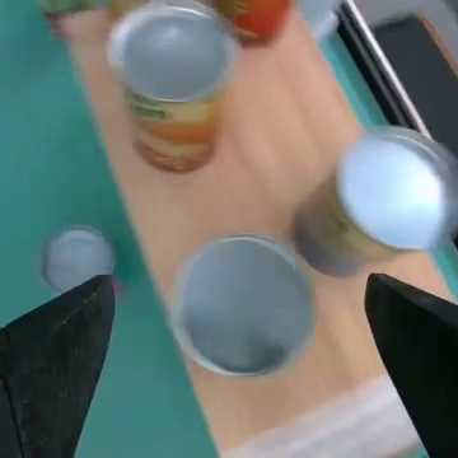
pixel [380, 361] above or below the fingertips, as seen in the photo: below
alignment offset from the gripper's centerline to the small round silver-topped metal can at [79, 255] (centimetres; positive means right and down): -12.7, 9.5
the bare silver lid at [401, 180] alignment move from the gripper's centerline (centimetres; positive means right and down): 9.0, -0.2
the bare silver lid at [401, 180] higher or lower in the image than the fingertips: higher
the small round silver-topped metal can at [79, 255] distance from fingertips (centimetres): 28.4
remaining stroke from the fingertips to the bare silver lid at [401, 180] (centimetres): 12.0
